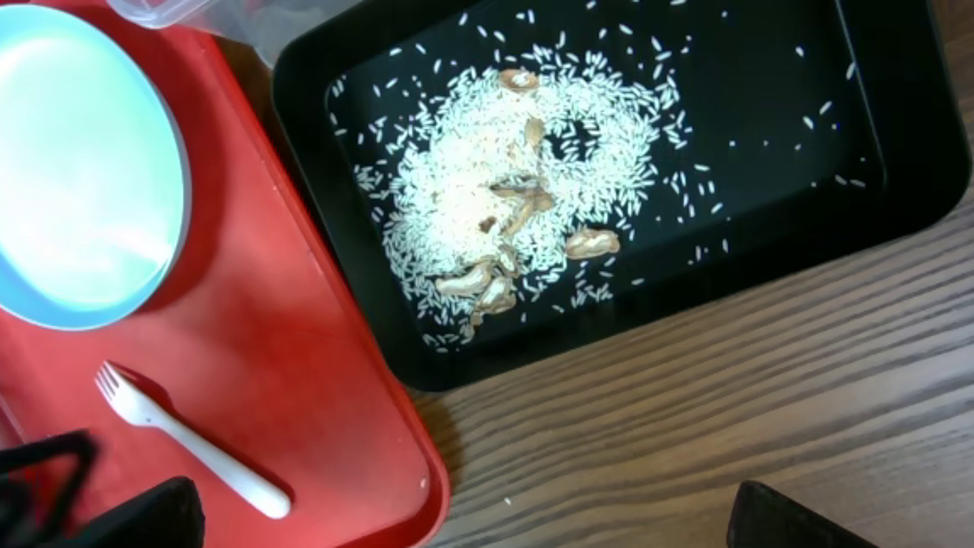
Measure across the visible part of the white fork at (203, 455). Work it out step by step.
Real size ~ 15.7 cm
Edge pixels: (96, 376), (284, 515)
Size in pixels = sqrt((284 - 96)**2 + (515 - 376)**2) = 234 px
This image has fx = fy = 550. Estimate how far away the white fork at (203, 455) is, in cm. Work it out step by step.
Distance from the camera = focal length * real size / size in pixels = 550 * 15.7 / 234 = 36.9 cm
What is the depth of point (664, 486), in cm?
31.4
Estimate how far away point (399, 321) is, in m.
0.31
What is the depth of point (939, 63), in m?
0.22
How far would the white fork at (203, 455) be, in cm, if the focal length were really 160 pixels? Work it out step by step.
Distance from the camera = focal length * real size / size in pixels = 160 * 15.7 / 234 = 10.7 cm
